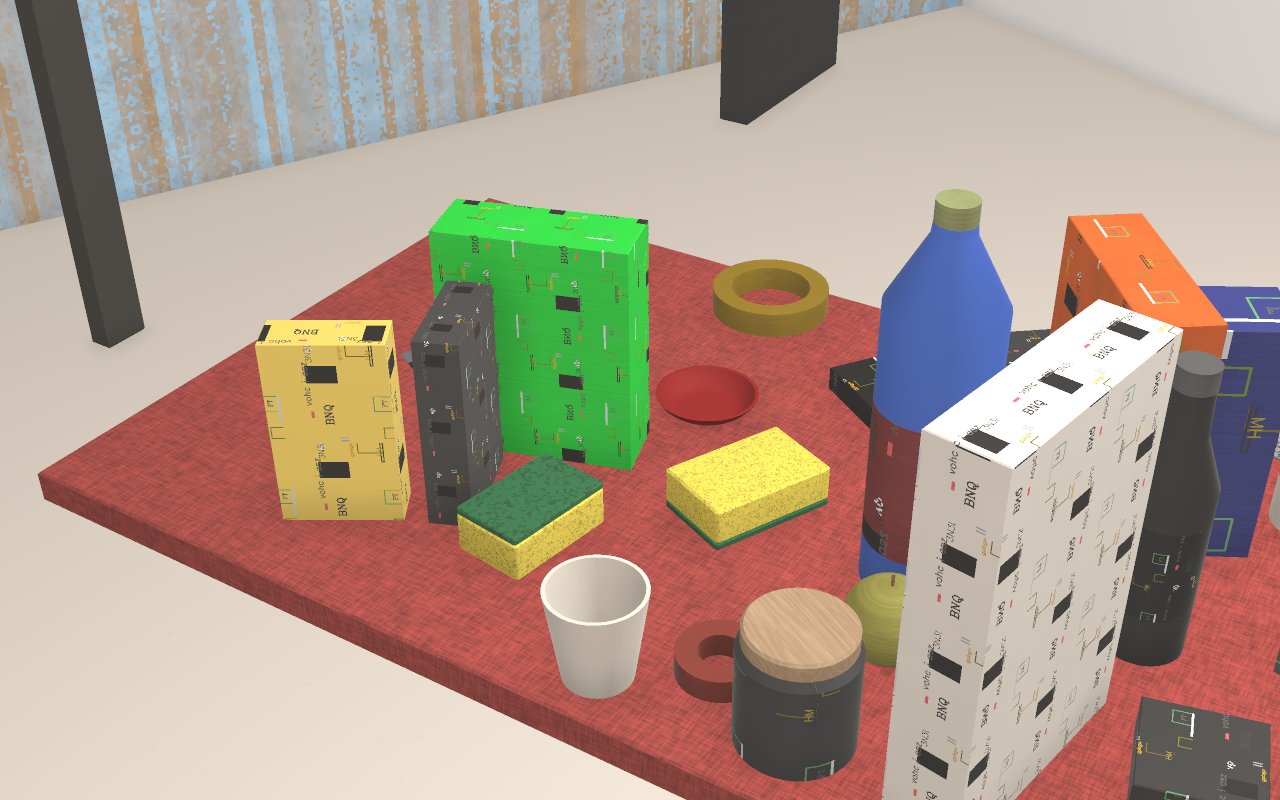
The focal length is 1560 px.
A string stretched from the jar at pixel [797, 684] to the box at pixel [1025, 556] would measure 182 millimeters.
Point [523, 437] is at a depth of 1309 millimeters.
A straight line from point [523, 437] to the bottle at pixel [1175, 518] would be 533 millimeters long.
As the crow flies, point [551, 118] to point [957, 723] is 3419 millimeters.
